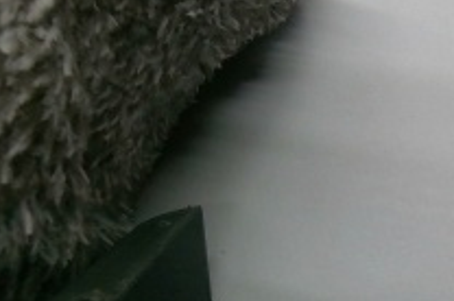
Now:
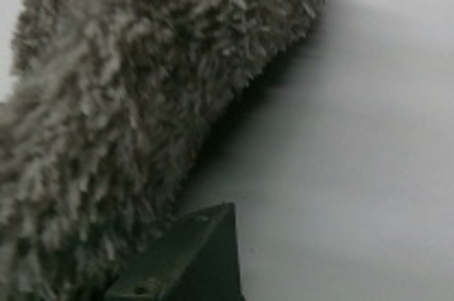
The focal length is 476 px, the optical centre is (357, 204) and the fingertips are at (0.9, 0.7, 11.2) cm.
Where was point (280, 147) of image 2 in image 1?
[255, 144]
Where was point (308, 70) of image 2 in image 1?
[286, 65]
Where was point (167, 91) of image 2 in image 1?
[116, 47]
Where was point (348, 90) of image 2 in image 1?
[330, 86]
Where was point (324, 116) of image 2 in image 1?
[304, 112]
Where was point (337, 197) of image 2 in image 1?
[319, 196]
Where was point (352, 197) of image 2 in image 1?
[335, 196]
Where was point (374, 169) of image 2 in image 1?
[359, 167]
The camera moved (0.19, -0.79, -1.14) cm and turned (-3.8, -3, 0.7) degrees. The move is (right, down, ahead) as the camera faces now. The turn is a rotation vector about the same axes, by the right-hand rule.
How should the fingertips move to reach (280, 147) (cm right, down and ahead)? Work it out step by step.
Same point in image 1: (255, 144)
Lens distortion: small
Without the rotation = (255, 144) rotated by (3.8, 3, -0.7) degrees = (279, 113)
Shift in y = 113 - 147 = -34 px
Pixels from centre = 113 - 204 = -91 px
Depth = (focal length * move down - pixels from centre * move ahead) / shift = (476 * (-0.79) - (-91) * (-1.14)) / (-34) = (-376.04 - 103.74) / (-34) = -479.78 / (-34) = 14.1 cm
Right of the camera = (x - centre x) * depth / focal length = (280 - 357) * 14.1 / 476 = -2.3 cm
Down from the camera = (y - centre y) * depth / focal length = (147 - 204) * 14.1 / 476 = -1.7 cm
Offset = (right, down, depth) - fingertips = (-2.3, -1.7, 14.1) - (0.9, 0.7, 11.2) = (-3.2, -2.4, 2.9) cm
Between the fingers? no
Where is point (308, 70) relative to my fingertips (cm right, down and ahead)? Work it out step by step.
Same point in image 1: (286, 65)
Lens distortion: small
Without the rotation = (286, 65) rotated by (3.8, 3, -0.7) degrees = (308, 32)
Shift in y = 32 - 70 = -38 px
Pixels from centre = 32 - 204 = -172 px
Depth = (focal length * move down - pixels from centre * move ahead) / shift = (476 * (-0.79) - (-172) * (-1.14)) / (-38) = (-376.04 - 196.08) / (-38) = -572.12 / (-38) = 15.1 cm
Right of the camera = (x - centre x) * depth / focal length = (308 - 357) * 15.1 / 476 = -1.6 cm
Down from the camera = (y - centre y) * depth / focal length = (70 - 204) * 15.1 / 476 = -4.3 cm
Offset = (right, down, depth) - fingertips = (-1.6, -4.3, 15.1) - (0.9, 0.7, 11.2) = (-2.5, -5.0, 3.9) cm
Between the fingers? no
